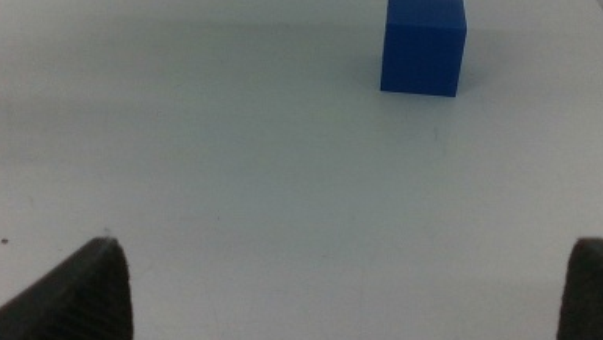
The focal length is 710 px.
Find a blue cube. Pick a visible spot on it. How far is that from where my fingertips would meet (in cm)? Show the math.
Where the fingertips would meet: at (348, 290), depth ≈ 11.9 cm
Blue cube: at (425, 19), depth ≈ 44.8 cm
Ahead = object depth - fingertip depth = 44.8 - 11.9 = 32.9 cm
Right of the fingertips ≈ 6.7 cm
Down from the fingertips ≈ -8.4 cm
Straight-line distance = √(ahead² + right² + down²) = √(32.9² + 6.7² + (-8.4)²) = 34.6 cm
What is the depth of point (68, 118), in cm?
43.8
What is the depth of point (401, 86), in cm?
47.6
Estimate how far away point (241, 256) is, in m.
0.349
